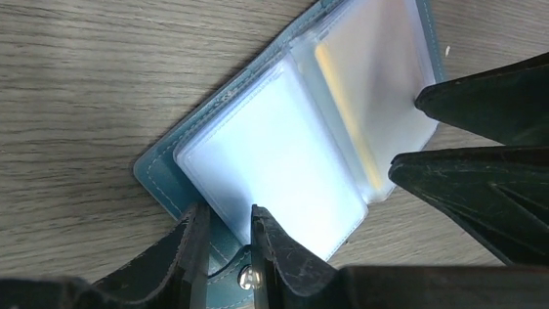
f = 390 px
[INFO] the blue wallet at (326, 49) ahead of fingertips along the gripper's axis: 5.4 centimeters.
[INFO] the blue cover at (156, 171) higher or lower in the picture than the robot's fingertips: Higher.
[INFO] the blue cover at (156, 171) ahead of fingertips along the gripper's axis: 0.7 centimeters.
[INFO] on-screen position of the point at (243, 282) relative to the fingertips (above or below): Below.
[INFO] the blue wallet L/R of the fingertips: Right.
